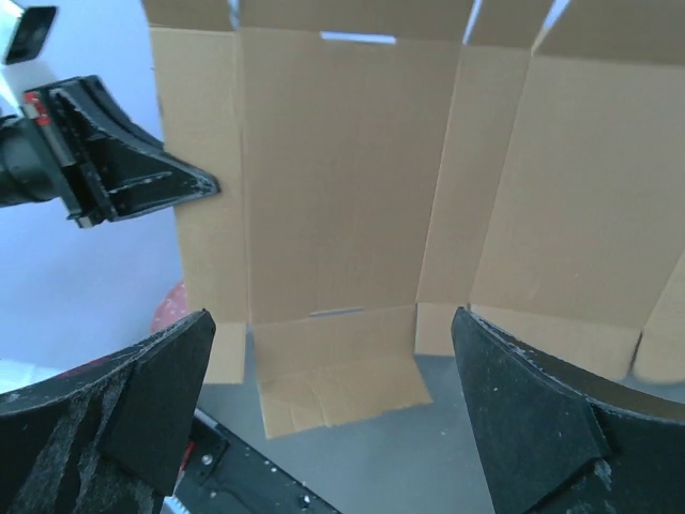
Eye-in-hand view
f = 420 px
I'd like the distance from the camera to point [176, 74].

Around 293 millimeters

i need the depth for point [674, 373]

Around 411 millimeters

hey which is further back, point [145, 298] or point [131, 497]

Point [145, 298]

